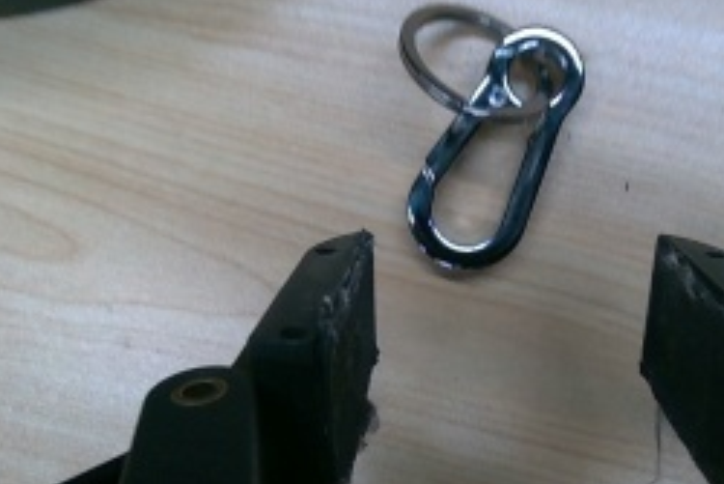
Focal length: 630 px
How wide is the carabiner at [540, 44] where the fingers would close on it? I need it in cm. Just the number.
2.0
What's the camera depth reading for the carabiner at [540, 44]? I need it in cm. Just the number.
12.3
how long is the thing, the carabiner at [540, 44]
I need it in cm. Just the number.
5.1
